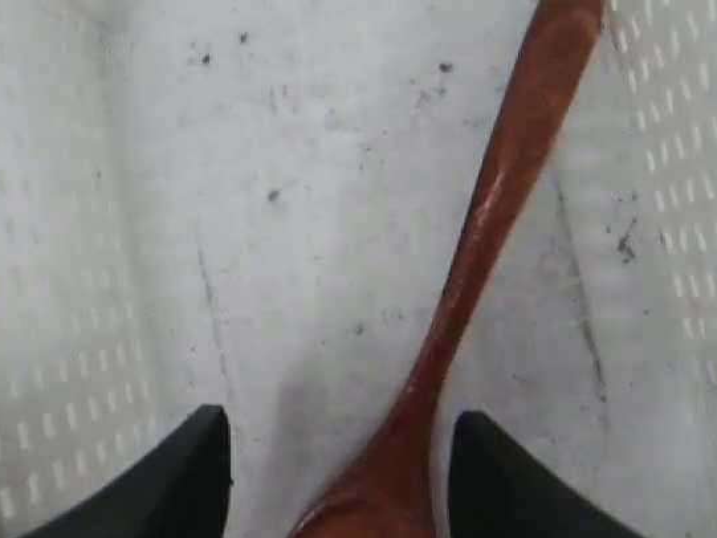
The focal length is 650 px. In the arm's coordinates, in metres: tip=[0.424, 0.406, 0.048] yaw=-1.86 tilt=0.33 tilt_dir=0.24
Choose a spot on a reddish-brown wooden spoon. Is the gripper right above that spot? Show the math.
Reddish-brown wooden spoon: at (408, 435)
Spot straight below the gripper: (355, 415)
Gap right in the image ≈ 0.013 m
Gap up in the image ≈ -0.002 m
Image right, in the arm's axes = (cos(yaw), sin(yaw)) = (cos(-1.86), sin(-1.86)) = (-0.285, -0.958)
Image up, in the arm's axes = (-sin(yaw), cos(yaw)) = (0.958, -0.285)
Move = gap right * image right + gap up * image up = 0.013 * (-0.285, -0.958) + (-0.002) * (0.958, -0.285) = (-0.006, -0.012) m
Target = tip + move = (0.424, 0.406) + (-0.006, -0.012) = (0.418, 0.394) m
Distance to move = sqrt((-0.006)^2 + (-0.012)^2) = 0.013 m
Lined up (within 0.02 m)? 0.013 < 0.02, so yes
